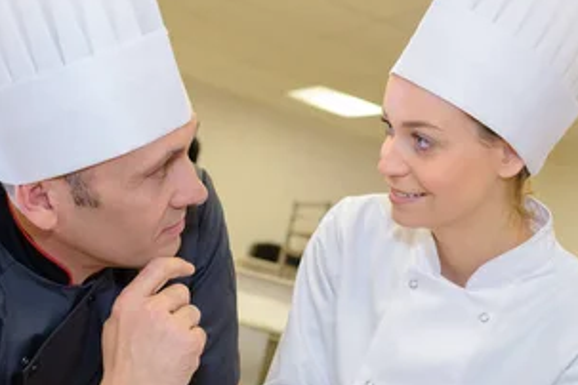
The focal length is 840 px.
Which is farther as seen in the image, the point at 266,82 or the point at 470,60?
the point at 266,82

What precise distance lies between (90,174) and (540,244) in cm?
68

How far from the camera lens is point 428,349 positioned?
1274mm

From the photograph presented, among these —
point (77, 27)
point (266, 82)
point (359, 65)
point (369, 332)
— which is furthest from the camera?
point (266, 82)

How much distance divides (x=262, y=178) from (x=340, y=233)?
7321 mm

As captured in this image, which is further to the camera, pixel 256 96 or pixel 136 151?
pixel 256 96

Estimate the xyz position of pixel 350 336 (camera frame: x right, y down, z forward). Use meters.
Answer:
(0.10, 0.23, 1.36)

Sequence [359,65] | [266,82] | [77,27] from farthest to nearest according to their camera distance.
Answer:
[266,82] → [359,65] → [77,27]

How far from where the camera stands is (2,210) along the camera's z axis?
3.88 feet

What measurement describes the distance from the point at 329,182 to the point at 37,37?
8.00 m

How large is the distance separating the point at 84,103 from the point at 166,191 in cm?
16

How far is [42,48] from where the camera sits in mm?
1119

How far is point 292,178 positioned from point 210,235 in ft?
24.7

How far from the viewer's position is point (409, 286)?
4.37ft

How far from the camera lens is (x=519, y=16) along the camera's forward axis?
4.24 feet

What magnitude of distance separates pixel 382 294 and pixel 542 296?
0.25 metres

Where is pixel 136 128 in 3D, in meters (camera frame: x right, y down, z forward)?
(-0.20, -0.08, 1.13)

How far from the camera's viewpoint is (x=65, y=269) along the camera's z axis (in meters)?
1.19

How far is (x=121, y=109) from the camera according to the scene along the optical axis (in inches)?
44.3

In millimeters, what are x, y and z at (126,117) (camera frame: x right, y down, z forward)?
(-215, -99, 1130)

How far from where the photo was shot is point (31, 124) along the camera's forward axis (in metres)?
1.13

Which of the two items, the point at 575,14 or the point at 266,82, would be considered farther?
the point at 266,82

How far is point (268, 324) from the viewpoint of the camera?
106 inches
